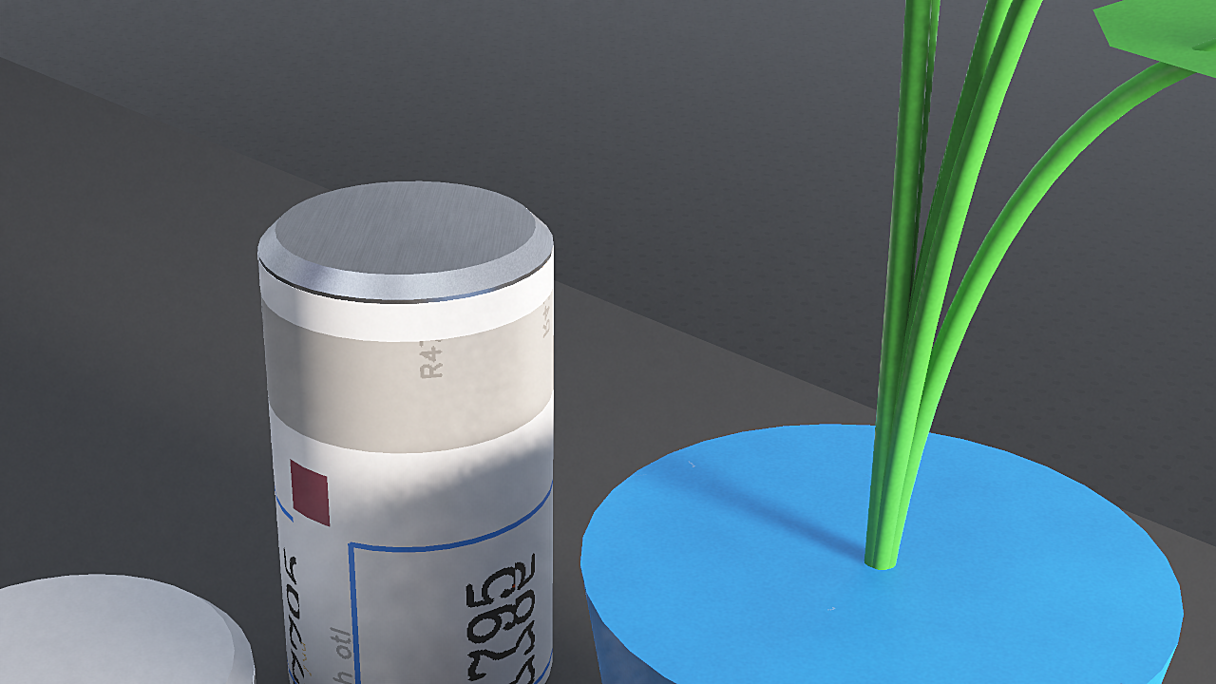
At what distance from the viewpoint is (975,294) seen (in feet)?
0.940

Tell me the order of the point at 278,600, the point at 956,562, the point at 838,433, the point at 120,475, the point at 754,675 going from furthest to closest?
the point at 120,475 > the point at 278,600 > the point at 838,433 > the point at 956,562 > the point at 754,675

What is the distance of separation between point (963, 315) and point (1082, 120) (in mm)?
39

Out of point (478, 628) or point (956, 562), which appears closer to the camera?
point (956, 562)

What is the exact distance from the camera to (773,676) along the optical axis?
0.930 feet

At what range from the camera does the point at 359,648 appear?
40.3cm

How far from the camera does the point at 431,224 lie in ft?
1.289

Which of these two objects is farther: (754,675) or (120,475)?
(120,475)

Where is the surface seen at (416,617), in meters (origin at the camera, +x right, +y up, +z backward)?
(-0.043, -0.062, -0.397)

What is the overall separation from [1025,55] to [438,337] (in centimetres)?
399.6

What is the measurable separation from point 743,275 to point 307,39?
1.713m

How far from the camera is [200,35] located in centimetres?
421.0

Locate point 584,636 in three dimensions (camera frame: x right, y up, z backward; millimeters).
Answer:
(-6, -78, -460)

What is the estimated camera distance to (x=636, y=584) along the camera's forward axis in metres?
0.308

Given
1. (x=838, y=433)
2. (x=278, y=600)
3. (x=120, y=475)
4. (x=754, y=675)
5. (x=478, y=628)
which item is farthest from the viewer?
(x=120, y=475)

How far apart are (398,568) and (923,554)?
12.8 cm

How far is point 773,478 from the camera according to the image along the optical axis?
13.51 inches

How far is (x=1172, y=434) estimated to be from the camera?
7.924ft

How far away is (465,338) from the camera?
372 millimetres

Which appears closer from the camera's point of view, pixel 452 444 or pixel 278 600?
pixel 452 444

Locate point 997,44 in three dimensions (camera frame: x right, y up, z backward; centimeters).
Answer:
(5.8, 4.4, -25.8)

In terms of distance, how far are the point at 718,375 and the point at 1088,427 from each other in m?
1.933
